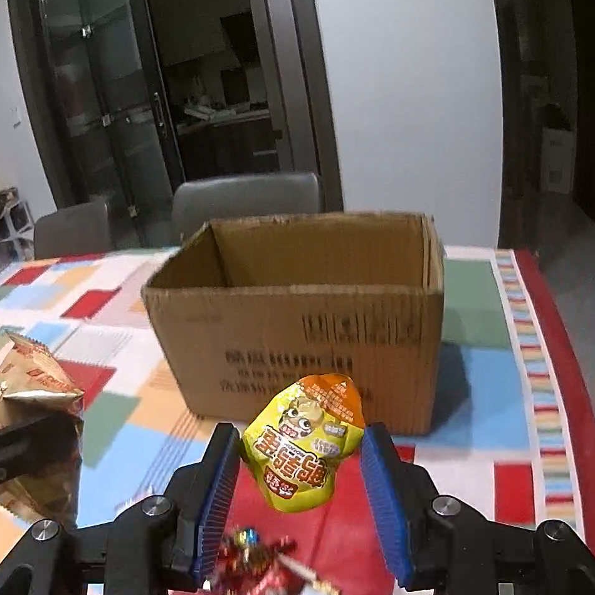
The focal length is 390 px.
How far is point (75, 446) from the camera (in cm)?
13.1
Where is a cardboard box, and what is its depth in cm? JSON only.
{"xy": [264, 302], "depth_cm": 26.7}
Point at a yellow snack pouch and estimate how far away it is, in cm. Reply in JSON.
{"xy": [295, 446], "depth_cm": 11.4}
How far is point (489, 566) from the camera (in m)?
0.057
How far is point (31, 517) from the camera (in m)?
0.122
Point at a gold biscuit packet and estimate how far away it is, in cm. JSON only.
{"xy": [31, 382], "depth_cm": 12.5}
